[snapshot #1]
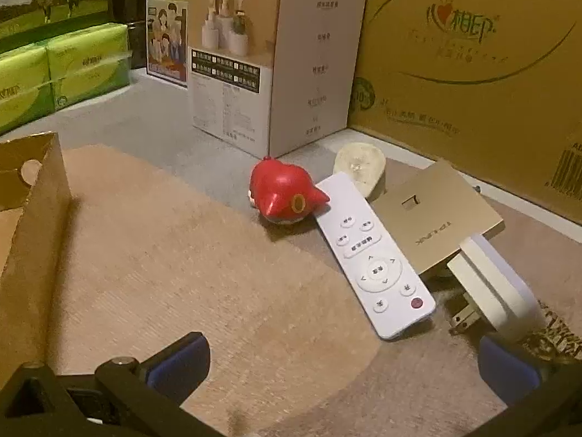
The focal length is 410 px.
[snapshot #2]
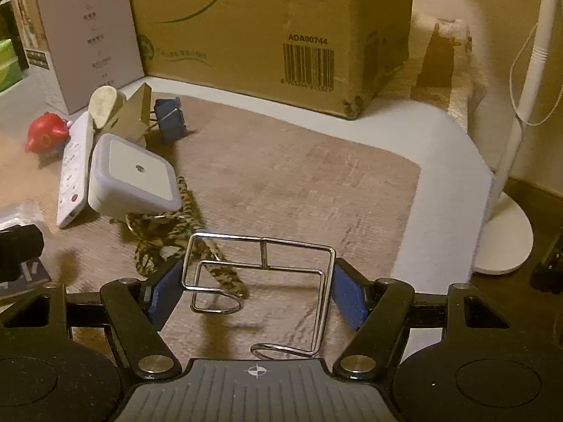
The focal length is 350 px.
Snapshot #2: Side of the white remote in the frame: left.
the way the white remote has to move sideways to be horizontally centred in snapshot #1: left.
